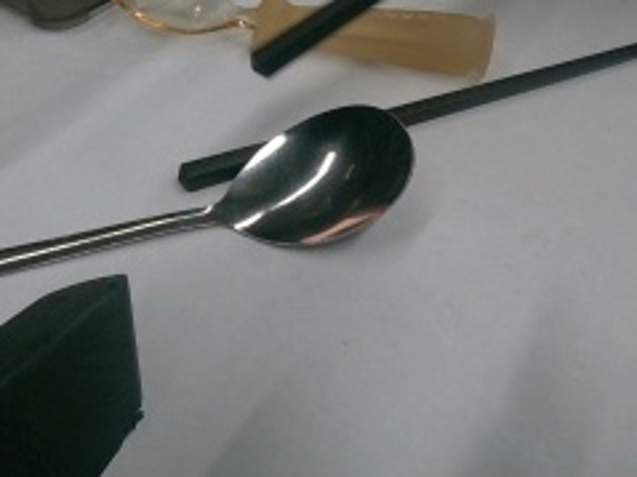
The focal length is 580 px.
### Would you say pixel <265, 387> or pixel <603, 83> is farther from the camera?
Pixel <603, 83>.

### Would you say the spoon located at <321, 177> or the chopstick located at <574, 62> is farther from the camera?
The chopstick.

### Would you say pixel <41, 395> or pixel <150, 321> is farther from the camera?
Pixel <150, 321>.

